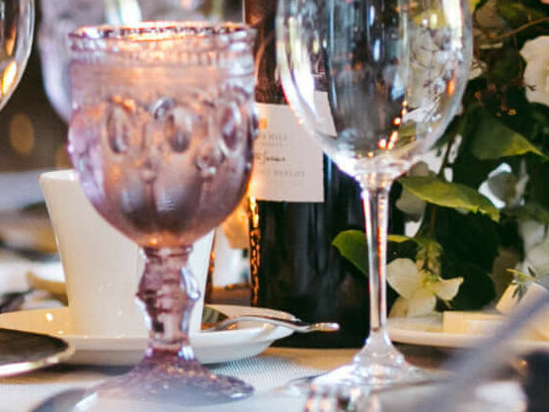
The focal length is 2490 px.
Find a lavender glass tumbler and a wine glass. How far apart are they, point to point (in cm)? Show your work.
Lavender glass tumbler: pixel (164, 172), depth ≈ 97.0 cm
Wine glass: pixel (372, 62), depth ≈ 102.0 cm
Difference across the image ≈ 8.7 cm
Depth difference = 102.0 − 97.0 = 5.0 cm
Straight-line distance = √(difference across the image² + depth difference²) = √(8.7² + 5.0²) = 10.0 cm
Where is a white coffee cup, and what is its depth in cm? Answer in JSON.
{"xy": [104, 262], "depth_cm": 109.8}
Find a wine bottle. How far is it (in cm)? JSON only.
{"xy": [284, 149], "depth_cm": 113.2}
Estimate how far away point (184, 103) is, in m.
0.972
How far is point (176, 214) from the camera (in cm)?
97.7
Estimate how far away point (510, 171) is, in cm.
124.1
